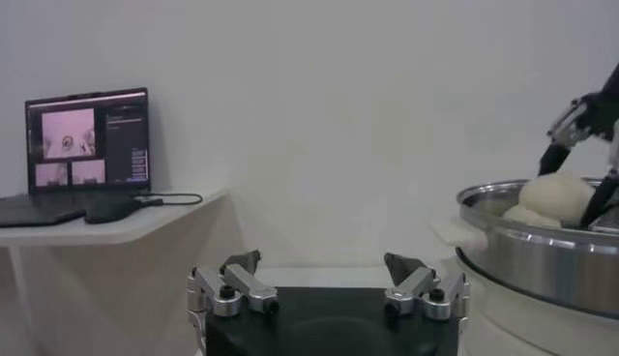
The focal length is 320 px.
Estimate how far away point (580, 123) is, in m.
0.345
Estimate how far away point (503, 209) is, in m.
0.485
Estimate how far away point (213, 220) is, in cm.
81.3
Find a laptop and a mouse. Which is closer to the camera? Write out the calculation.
Laptop: at (87, 129), depth ≈ 80.1 cm
Mouse: at (110, 209), depth ≈ 53.5 cm
Depths: 53.5 < 80.1
Closer: mouse
